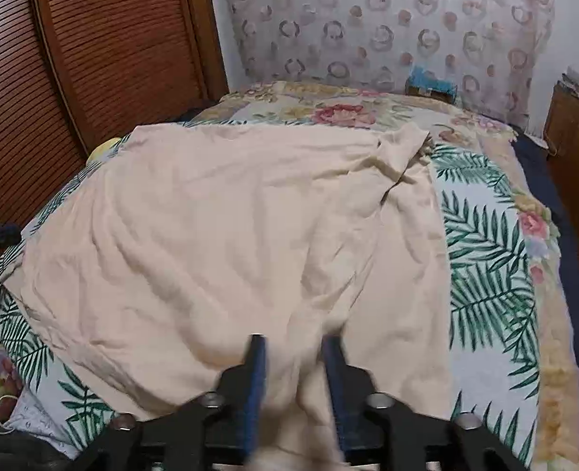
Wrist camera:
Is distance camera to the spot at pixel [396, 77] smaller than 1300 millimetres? No
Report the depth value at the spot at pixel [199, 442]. 57 millimetres
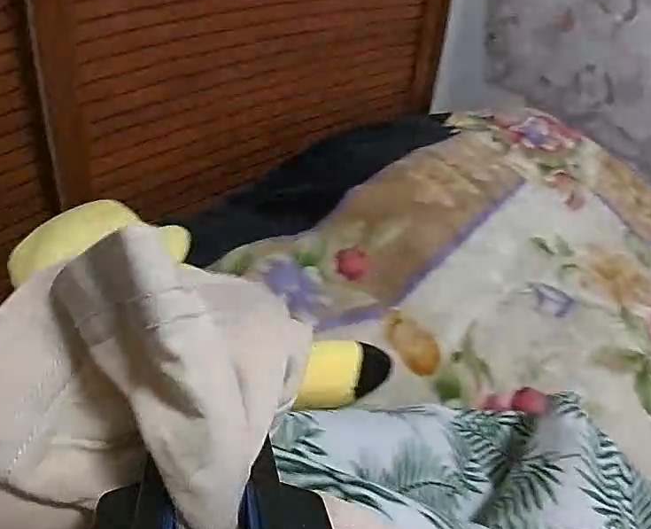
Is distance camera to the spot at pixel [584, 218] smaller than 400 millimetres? No
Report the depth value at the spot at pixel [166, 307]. 109 millimetres
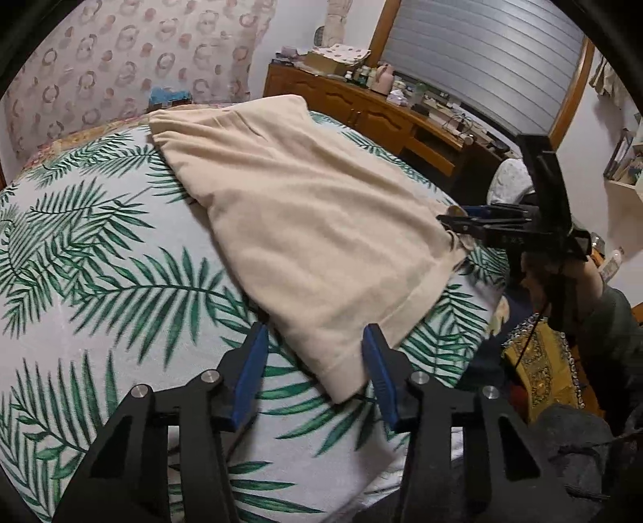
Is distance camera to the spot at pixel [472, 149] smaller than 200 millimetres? No
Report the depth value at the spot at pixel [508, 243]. 189 millimetres
